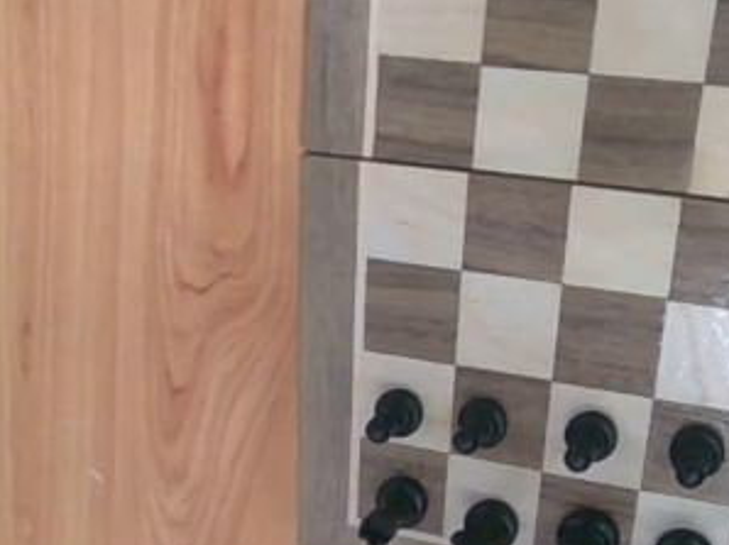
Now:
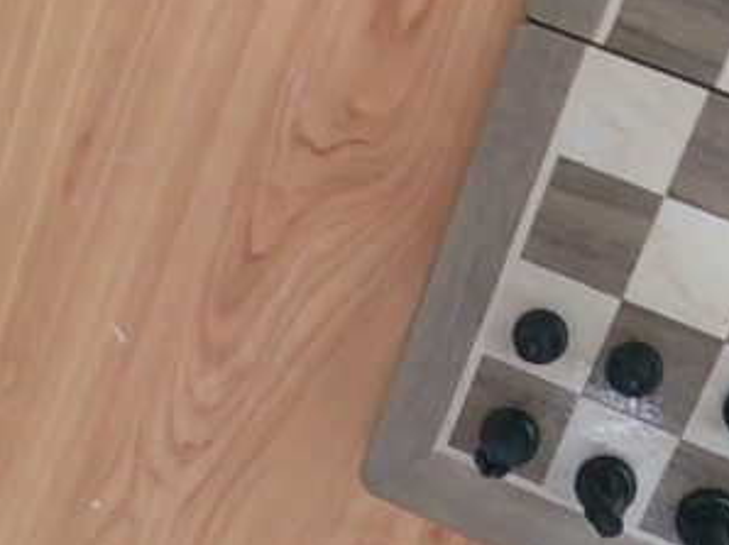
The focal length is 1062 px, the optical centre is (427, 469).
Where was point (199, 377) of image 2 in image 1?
[166, 497]
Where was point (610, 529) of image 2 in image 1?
out of view
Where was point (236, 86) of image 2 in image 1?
[122, 255]
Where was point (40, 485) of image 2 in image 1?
out of view
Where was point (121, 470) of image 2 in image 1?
out of view
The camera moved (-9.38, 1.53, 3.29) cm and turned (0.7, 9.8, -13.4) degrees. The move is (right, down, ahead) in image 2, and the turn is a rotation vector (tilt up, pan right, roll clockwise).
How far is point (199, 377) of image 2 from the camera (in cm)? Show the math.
Same point in image 1: (166, 497)
Lens distortion: small
Corrected for the turn = (166, 497) rotated by (-0.7, -9.8, 13.4) degrees = (-36, 425)
Parallax in x = -36 - 199 = -235 px
Pixels from centre = -36 - 427 = -463 px
Depth = (focal length * move right - pixels from centre * move ahead) / parallax = (1062 * (-9.38) - (-463) * 3.29) / (-235) = (-9961.56 - (-1523.27)) / (-235) = -8438.29 / (-235) = 35.9 cm
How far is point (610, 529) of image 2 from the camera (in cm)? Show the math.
Same point in image 1: out of view, so can't triangulate
Depth by eye ≈ 28.2 cm
